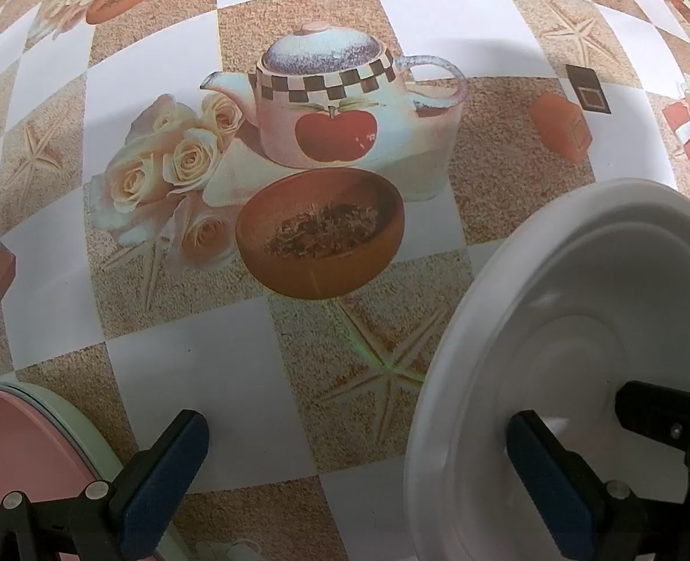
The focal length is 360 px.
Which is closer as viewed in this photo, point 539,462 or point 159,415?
point 539,462

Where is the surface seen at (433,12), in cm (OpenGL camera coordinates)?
(3.5, 11.4, -11.4)

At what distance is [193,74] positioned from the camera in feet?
0.377

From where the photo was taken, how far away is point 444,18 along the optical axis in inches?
4.49

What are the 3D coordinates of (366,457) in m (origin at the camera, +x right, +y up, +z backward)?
(0.007, -0.061, -0.113)

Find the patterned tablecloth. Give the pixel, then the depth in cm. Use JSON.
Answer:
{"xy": [227, 370], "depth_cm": 11.2}

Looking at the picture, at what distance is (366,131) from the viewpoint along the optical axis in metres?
0.116

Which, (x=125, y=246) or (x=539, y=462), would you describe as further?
(x=125, y=246)

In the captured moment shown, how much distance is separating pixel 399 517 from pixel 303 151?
0.455 ft

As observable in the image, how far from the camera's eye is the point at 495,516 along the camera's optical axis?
9.6cm

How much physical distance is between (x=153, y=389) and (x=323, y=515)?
0.079 meters

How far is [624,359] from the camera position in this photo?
0.108 m

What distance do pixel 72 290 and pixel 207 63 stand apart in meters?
0.105

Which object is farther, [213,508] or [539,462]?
[213,508]

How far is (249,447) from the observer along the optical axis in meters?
0.112

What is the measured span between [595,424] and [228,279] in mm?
152

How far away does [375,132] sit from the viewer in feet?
0.381

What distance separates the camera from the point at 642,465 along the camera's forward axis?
9.6 cm
